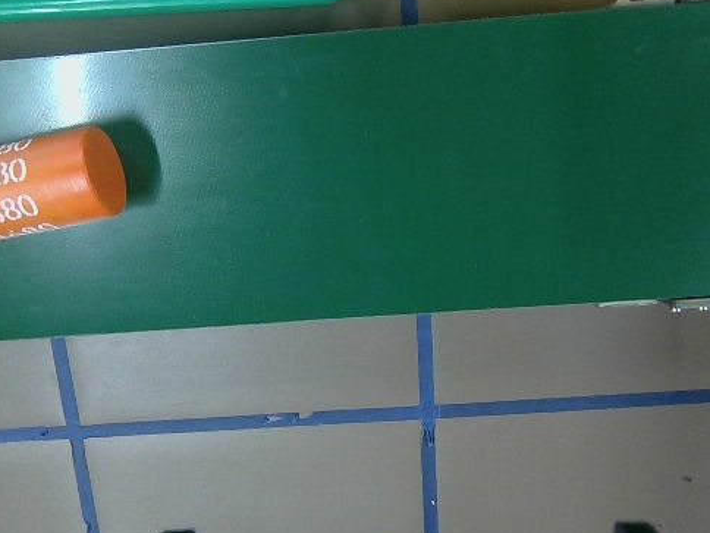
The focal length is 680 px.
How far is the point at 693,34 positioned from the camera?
1.116 feet

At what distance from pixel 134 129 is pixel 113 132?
1.1cm

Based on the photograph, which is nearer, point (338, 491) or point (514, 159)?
point (514, 159)

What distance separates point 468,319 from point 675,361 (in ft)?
0.461

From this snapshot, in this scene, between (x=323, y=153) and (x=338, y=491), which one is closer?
(x=323, y=153)

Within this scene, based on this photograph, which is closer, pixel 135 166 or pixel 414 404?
pixel 135 166

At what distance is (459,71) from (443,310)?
0.411 feet

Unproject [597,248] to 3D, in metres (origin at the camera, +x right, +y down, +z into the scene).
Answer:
(0.130, -0.009, 0.362)

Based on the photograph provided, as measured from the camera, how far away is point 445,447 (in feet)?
1.523

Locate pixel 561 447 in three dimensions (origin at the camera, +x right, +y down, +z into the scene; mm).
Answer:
(142, 124, 462)

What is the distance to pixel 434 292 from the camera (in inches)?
14.54

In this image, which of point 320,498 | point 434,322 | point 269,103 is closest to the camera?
point 269,103

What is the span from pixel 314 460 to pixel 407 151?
0.232m

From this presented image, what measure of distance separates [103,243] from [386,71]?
0.586 feet

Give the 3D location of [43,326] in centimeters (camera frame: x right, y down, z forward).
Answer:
(-17.6, 3.4, 38.2)

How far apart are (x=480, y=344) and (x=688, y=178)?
16.3 centimetres

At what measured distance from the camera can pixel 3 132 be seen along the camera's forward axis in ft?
1.197

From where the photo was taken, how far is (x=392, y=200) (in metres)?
0.362

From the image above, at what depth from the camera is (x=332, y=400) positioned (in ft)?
1.507

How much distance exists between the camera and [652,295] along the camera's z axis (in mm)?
365

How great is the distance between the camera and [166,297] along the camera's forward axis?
376mm

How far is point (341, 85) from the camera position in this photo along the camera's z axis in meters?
0.351

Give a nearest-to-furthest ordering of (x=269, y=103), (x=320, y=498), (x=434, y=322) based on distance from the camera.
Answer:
(x=269, y=103) < (x=434, y=322) < (x=320, y=498)
